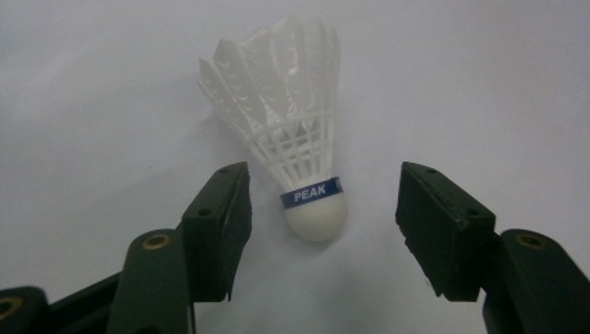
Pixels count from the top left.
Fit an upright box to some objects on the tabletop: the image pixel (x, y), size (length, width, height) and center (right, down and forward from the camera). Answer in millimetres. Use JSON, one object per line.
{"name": "white shuttlecock", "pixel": [276, 89], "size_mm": [70, 51, 53], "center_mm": [-7, -8, 116]}

